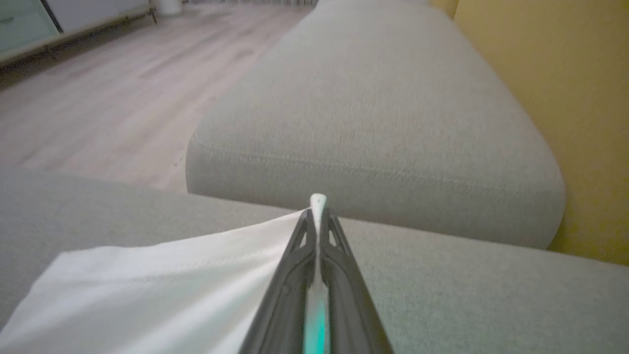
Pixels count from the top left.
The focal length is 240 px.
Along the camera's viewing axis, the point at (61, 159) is 853 millimeters out.
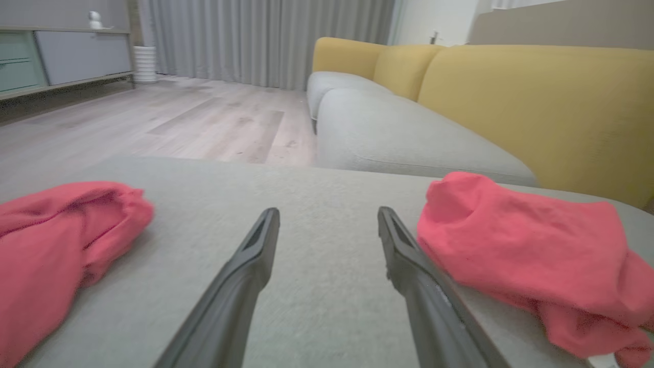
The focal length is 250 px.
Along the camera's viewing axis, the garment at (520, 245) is 183 millimeters out.
